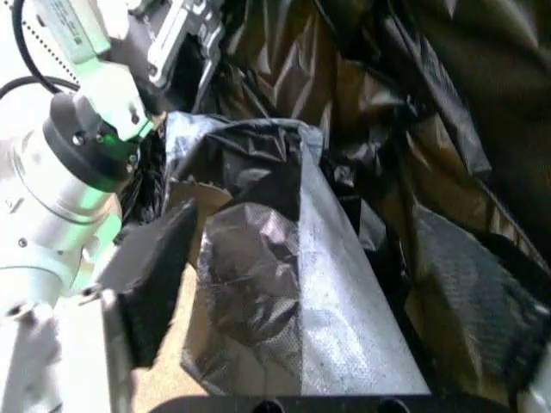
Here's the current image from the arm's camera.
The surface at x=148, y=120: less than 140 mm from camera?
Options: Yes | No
No

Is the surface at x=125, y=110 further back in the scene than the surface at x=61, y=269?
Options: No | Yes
No

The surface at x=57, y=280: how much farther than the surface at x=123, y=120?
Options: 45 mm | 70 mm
45 mm

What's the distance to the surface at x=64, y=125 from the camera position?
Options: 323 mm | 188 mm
188 mm

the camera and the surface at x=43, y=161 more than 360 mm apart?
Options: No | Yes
No

